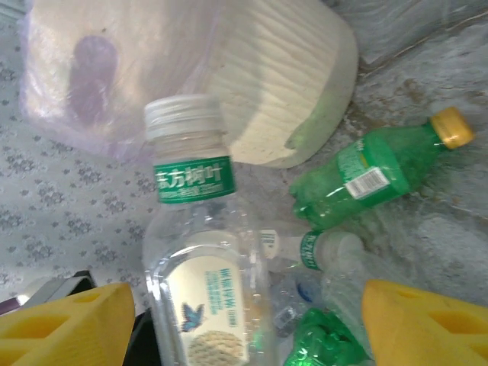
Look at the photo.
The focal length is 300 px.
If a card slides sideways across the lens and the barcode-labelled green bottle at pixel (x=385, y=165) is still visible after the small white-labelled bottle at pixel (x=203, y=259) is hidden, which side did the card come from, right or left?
left
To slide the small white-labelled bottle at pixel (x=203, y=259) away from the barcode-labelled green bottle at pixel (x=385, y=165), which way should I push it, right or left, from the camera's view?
left
